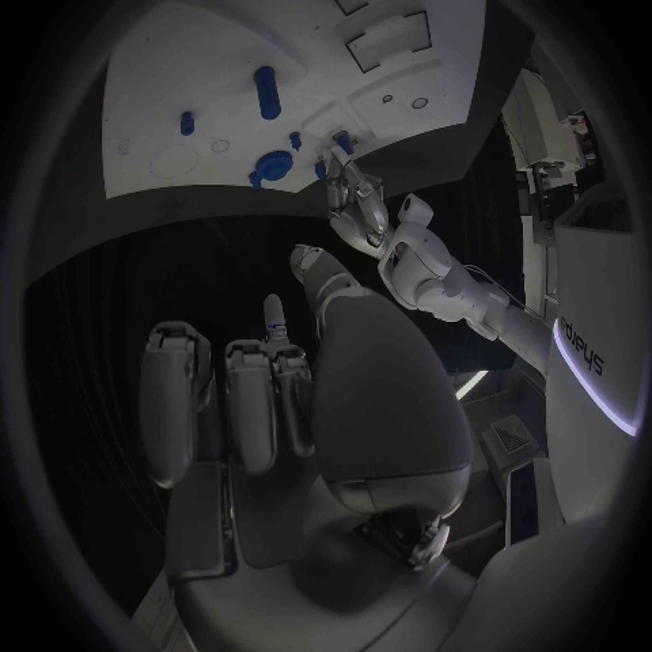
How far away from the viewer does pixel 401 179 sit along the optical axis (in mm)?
473

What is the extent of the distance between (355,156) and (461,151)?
27.3 centimetres

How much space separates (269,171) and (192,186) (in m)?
0.130

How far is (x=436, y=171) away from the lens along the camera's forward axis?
41.5cm

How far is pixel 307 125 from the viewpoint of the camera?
18.1 cm

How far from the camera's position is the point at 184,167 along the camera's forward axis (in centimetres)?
16.5

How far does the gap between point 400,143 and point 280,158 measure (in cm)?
22.9

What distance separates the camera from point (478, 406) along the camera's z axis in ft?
7.233

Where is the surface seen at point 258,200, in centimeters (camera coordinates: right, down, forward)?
(-15.3, -24.3, 38.8)

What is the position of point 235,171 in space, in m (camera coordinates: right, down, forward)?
(-0.139, -0.199, 0.236)

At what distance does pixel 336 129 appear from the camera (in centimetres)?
19.9

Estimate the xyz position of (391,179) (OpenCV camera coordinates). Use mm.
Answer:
(215, -357, 467)

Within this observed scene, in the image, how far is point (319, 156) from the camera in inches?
9.98

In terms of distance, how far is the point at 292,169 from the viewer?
29.4 cm

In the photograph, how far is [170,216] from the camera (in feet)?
0.859
